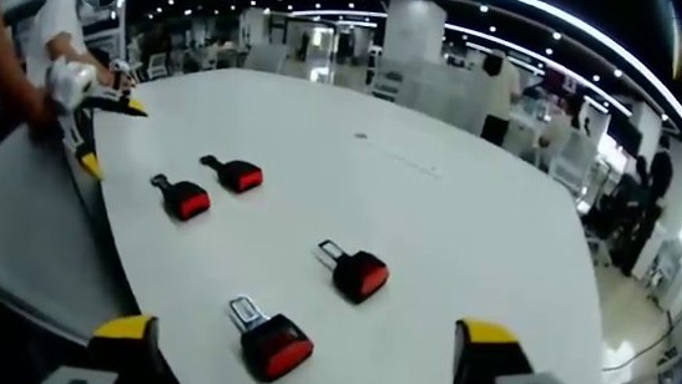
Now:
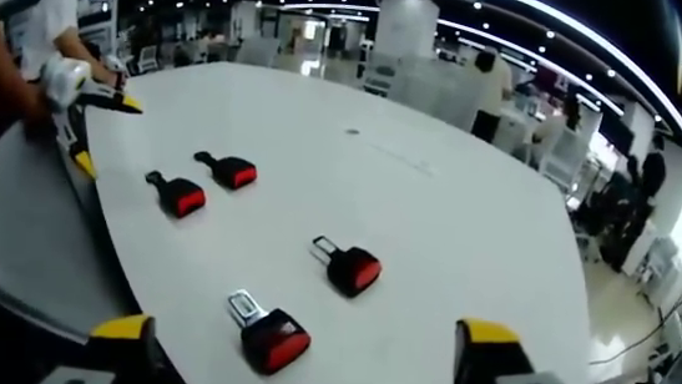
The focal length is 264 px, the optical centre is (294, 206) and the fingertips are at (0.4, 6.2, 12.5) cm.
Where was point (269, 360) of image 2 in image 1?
[270, 367]
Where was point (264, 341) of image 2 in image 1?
[265, 347]
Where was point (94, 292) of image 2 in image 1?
[96, 293]
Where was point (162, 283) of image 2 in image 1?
[164, 286]
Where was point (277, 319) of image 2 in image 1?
[279, 325]
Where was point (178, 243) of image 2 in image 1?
[182, 246]
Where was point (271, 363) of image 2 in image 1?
[271, 370]
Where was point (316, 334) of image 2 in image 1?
[318, 341]
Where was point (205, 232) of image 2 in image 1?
[209, 235]
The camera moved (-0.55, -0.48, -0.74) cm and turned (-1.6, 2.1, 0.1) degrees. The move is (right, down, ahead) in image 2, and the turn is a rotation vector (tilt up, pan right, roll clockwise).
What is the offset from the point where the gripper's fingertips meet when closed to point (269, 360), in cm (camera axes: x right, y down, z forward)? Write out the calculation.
In image 1: (270, 367)
Lens distortion: too large to triangulate
Depth ≈ 19.1 cm
Right of the camera ≈ -2.0 cm
Down from the camera ≈ 12.8 cm
Offset = (right, down, depth) − fingertips = (-2.0, 12.8, 19.1) − (0.4, 6.2, 12.5) = (-2.4, 6.6, 6.6) cm
Is that point where the fingertips would close? no
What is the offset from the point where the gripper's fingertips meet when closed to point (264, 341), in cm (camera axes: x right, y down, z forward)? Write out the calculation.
In image 1: (265, 347)
Lens distortion: too large to triangulate
Depth ≈ 20.0 cm
Right of the camera ≈ -2.4 cm
Down from the camera ≈ 11.3 cm
Offset = (right, down, depth) − fingertips = (-2.4, 11.3, 20.0) − (0.4, 6.2, 12.5) = (-2.8, 5.1, 7.5) cm
Is that point where the fingertips would close? no
